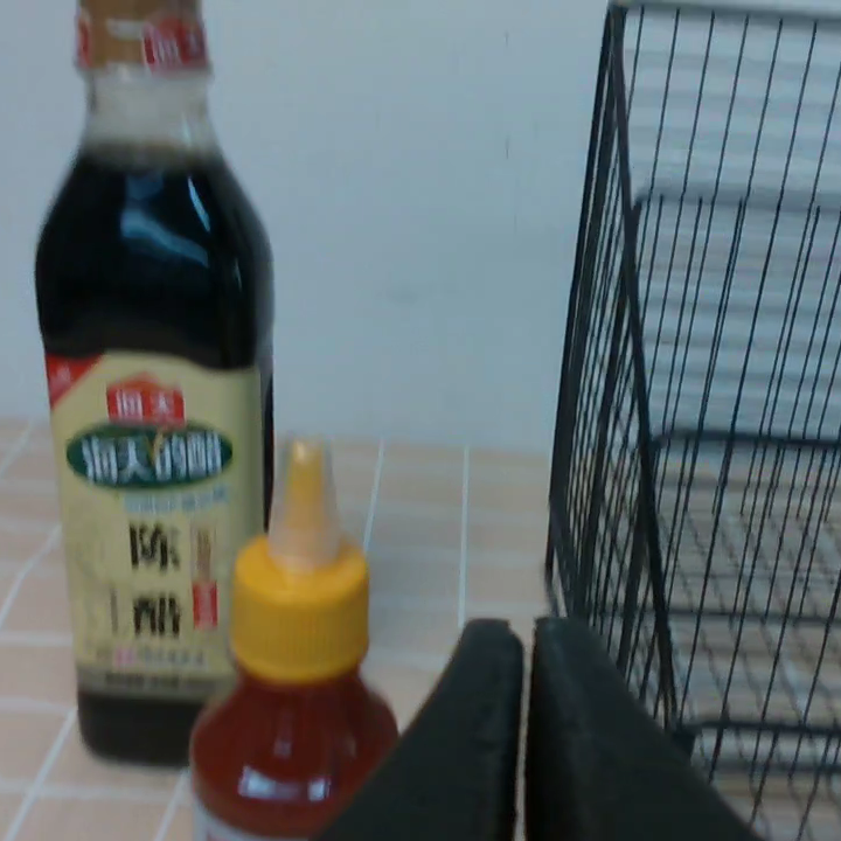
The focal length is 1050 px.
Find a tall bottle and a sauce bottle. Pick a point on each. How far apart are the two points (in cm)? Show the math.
Tall bottle: pixel (153, 252), depth ≈ 28.9 cm
Sauce bottle: pixel (293, 739), depth ≈ 24.3 cm
Offset in the image plane ≈ 12.9 cm
Depth offset = 28.9 - 24.3 = 4.6 cm
Straight-line distance = sqrt(offset in the image plane^2 + depth offset^2) = sqrt(12.9^2 + 4.6^2) = 13.7 cm
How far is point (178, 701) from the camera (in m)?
0.36
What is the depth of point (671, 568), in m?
0.52
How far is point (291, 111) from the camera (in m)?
0.53
